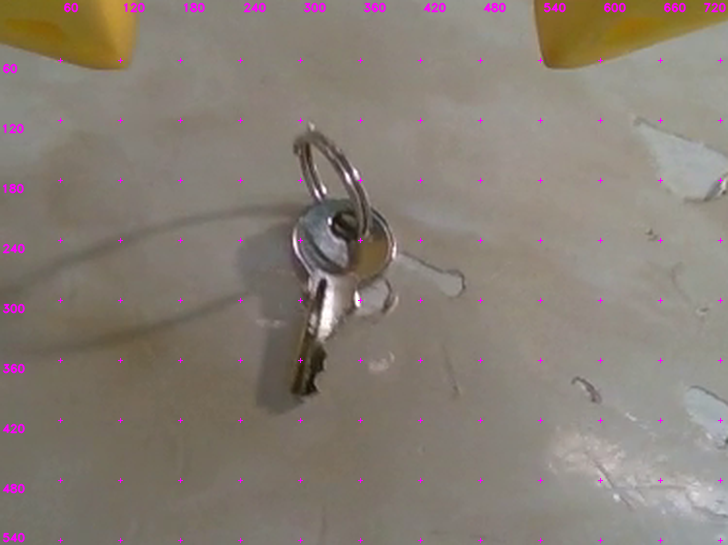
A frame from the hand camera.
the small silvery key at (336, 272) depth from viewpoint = 102 mm
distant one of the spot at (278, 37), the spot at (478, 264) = The spot at (278, 37)
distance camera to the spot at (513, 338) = 100 mm
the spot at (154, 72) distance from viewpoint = 120 mm
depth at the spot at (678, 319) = 104 mm
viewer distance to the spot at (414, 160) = 115 mm
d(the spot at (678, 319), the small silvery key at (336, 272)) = 47 mm
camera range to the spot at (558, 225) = 111 mm
